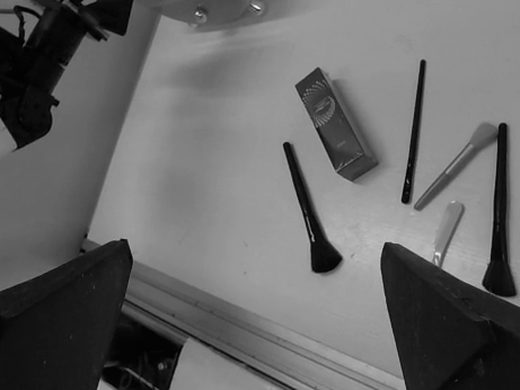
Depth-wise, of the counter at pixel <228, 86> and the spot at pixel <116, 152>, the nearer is the counter at pixel <228, 86>.
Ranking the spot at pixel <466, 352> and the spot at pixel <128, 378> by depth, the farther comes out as the spot at pixel <128, 378>.
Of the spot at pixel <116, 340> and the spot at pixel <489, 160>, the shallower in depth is the spot at pixel <489, 160>.
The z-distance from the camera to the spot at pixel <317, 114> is fifty-five centimetres.
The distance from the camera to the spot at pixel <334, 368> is fifty-one centimetres.
